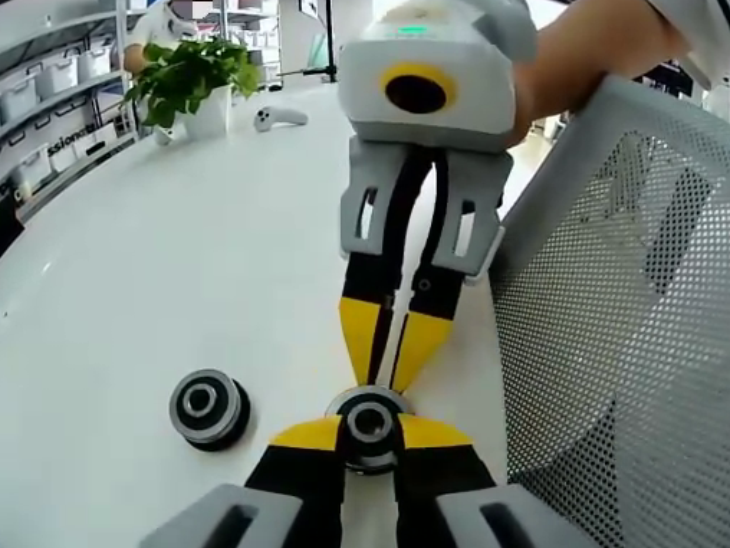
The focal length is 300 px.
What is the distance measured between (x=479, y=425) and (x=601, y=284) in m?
0.11

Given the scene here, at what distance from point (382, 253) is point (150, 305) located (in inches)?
7.87

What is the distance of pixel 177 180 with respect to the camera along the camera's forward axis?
42.4 centimetres

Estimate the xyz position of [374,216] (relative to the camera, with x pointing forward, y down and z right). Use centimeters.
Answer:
(14.4, -2.7, 0.4)

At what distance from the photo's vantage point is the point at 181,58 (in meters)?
0.50

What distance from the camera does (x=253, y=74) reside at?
601 mm

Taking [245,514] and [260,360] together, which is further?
[260,360]

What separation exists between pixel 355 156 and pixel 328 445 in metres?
0.13

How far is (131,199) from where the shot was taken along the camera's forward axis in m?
0.40

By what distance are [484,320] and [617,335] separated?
0.09 metres

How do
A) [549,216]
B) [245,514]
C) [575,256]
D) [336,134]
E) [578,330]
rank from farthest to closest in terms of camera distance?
1. [336,134]
2. [549,216]
3. [575,256]
4. [578,330]
5. [245,514]

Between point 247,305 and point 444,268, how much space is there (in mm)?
141

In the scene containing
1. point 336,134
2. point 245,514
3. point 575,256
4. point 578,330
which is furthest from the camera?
point 336,134

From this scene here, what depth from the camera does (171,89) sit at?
51.5cm

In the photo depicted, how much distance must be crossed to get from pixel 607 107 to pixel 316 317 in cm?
26.1

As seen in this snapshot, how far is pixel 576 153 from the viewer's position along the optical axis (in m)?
0.17

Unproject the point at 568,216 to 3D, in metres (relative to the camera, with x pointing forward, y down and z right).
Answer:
(0.185, -0.043, 0.149)

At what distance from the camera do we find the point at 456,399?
14.7 centimetres

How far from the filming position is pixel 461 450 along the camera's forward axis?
0.266ft

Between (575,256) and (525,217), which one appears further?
(525,217)

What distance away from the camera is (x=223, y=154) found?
50.5 centimetres

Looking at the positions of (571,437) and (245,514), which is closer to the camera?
(245,514)

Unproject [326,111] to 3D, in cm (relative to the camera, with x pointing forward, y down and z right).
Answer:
(75.3, -44.8, -11.0)
